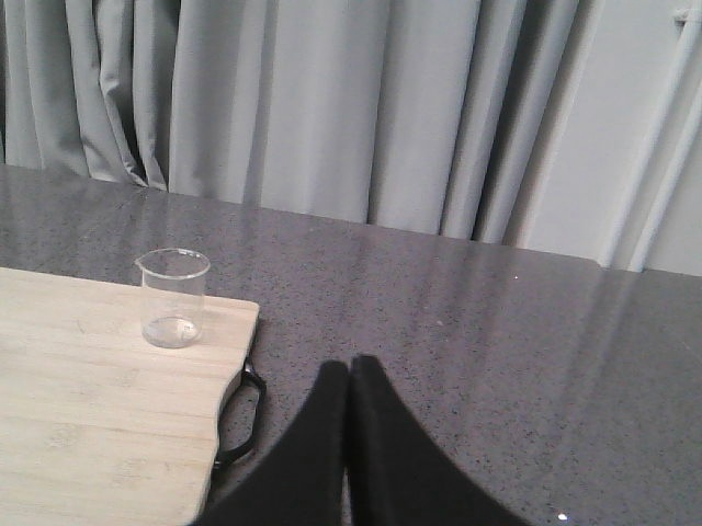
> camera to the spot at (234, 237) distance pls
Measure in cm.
About 67.1 cm from the camera.
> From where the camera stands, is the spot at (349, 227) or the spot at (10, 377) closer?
The spot at (10, 377) is nearer the lens.
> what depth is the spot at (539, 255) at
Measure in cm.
Approximately 78.6 cm.
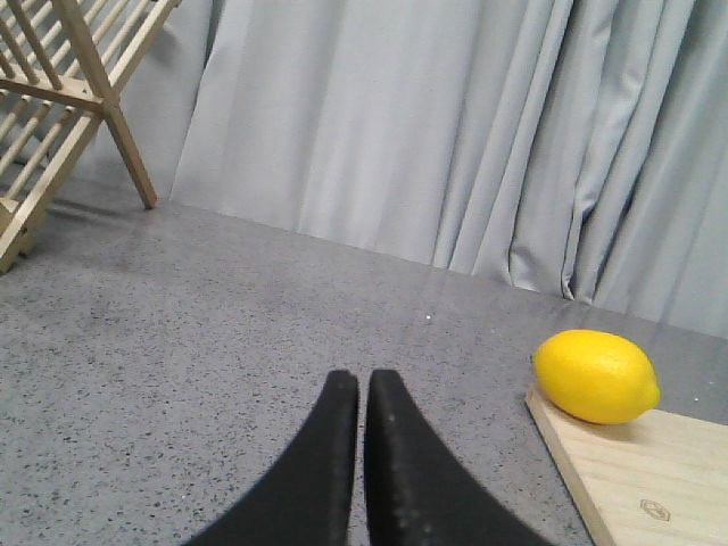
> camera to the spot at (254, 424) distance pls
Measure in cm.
About 35.7 cm from the camera.
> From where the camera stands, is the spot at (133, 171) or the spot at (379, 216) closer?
The spot at (133, 171) is nearer the lens.
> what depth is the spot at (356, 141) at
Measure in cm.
Approximately 79.5 cm.
